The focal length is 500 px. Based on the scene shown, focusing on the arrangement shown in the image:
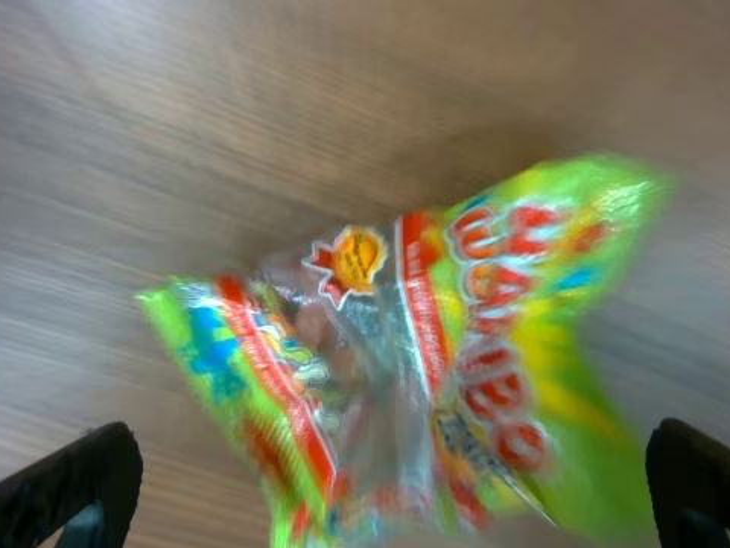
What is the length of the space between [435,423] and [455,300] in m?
0.044

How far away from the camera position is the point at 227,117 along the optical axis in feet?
0.579

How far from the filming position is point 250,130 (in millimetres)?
178

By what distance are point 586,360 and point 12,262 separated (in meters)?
0.227

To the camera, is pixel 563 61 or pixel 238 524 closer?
pixel 563 61

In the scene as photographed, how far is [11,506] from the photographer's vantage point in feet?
0.225

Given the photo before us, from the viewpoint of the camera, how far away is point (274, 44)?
0.557 feet

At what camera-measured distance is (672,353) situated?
201 mm

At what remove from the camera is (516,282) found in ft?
0.516

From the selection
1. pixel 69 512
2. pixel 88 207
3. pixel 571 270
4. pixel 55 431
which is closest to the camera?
pixel 69 512

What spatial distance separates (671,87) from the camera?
0.562ft

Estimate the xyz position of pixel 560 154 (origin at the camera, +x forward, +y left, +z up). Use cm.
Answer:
(17.8, -7.3, 4.4)

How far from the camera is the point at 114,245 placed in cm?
18.9

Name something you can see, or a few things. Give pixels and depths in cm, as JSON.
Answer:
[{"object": "blurred bag", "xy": [426, 350], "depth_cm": 16.3}]

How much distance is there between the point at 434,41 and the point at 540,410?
0.433 ft

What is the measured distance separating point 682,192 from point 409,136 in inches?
4.25

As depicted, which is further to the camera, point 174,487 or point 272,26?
point 174,487

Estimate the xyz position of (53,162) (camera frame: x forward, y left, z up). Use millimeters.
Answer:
(181, 110, 40)
